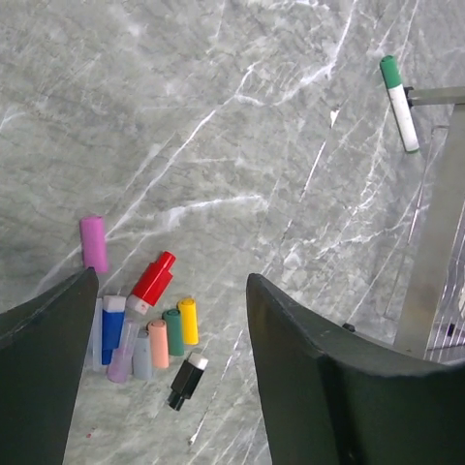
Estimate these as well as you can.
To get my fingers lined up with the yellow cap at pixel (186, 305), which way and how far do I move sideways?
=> right 5 millimeters
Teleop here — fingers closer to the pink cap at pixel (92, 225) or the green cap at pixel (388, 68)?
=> the pink cap
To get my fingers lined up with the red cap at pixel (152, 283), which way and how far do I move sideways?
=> left 15 millimeters
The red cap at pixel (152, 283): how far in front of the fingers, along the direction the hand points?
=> 43 millimeters
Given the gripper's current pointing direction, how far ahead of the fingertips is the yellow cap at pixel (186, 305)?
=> 45 millimeters
